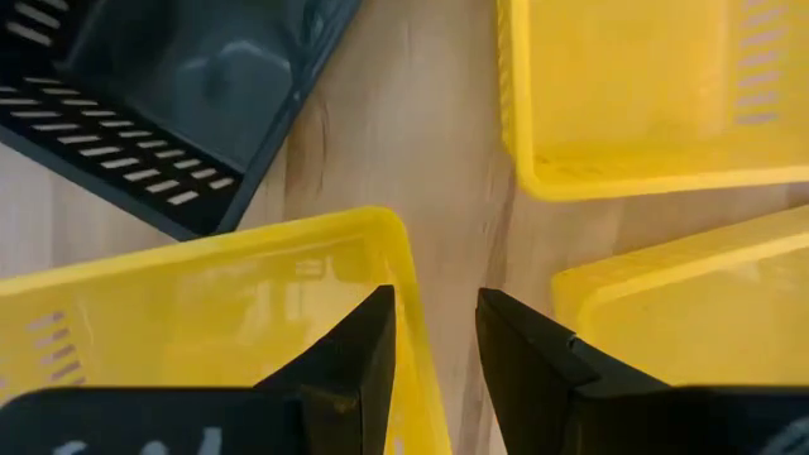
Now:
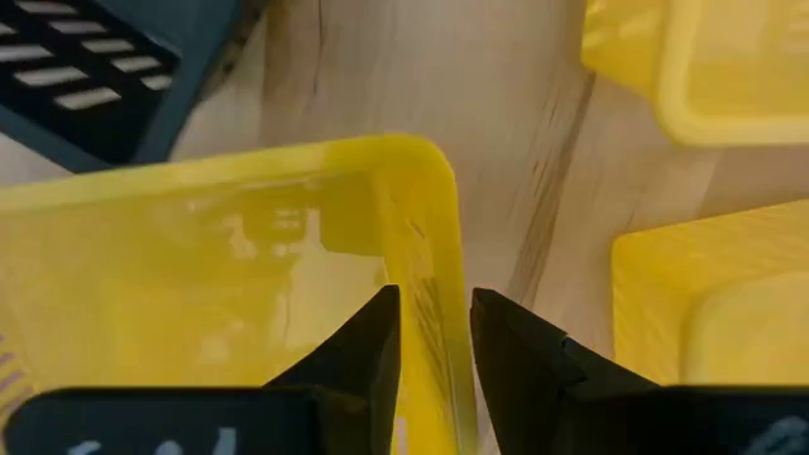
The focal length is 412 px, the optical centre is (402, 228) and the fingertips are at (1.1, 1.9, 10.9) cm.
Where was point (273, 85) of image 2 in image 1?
[292, 180]
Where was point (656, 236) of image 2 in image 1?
[582, 271]
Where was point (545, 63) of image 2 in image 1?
[481, 154]
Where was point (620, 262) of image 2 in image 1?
[558, 292]
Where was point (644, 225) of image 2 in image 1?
[574, 263]
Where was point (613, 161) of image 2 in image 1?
[543, 219]
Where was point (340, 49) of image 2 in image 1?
[338, 152]
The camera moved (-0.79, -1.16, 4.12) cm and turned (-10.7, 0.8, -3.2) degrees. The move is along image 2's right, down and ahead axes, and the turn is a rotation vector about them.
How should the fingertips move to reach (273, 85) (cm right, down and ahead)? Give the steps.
Same point in image 1: (292, 180)
Lens distortion: small
With the camera's turn undone = (292, 180) rotated by (10.7, -0.8, 3.2) degrees = (286, 92)
Disparity in x = 286 − 273 = 13 px
Pixels from centre = 286 − 402 = -116 px
Depth = (focal length × move right − pixels from centre × move ahead) ÷ disparity = (412 × (-0.79) − (-116) × 4.12) ÷ 13 = (-325.48 − (-477.92)) ÷ 13 = 152.44 ÷ 13 = 11.7 cm
Right of the camera = (x − centre x) × depth ÷ focal length = (273 − 402) × 11.7 ÷ 412 = -3.7 cm
Down from the camera = (y − centre y) × depth ÷ focal length = (85 − 228) × 11.7 ÷ 412 = -4.1 cm
From the fingertips = (right, down, depth) − fingertips = (-3.7, -4.1, 11.7) − (1.1, 1.9, 10.9) = (-4.8, -6.0, 0.8) cm
If I closed now, would that point be between the fingertips? no
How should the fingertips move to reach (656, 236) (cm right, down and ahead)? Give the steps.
Same point in image 1: (582, 271)
Lens distortion: small
With the camera's turn undone = (582, 271) rotated by (10.7, -0.8, 3.2) degrees = (574, 204)
Disparity in x = 574 − 656 = -82 px
Pixels from centre = 574 − 402 = 172 px
Depth = (focal length × move right − pixels from centre × move ahead) ÷ disparity = (412 × (-0.79) − 172 × 4.12) ÷ (-82) = (-325.48 − 708.64) ÷ (-82) = -1034.12 ÷ (-82) = 12.6 cm
Right of the camera = (x − centre x) × depth ÷ focal length = (656 − 402) × 12.6 ÷ 412 = 7.8 cm
Down from the camera = (y − centre y) × depth ÷ focal length = (236 − 228) × 12.6 ÷ 412 = 0.2 cm
From the fingertips = (right, down, depth) − fingertips = (7.8, 0.2, 12.6) − (1.1, 1.9, 10.9) = (6.7, -1.7, 1.7) cm
If I closed now, would that point be between the fingertips? no
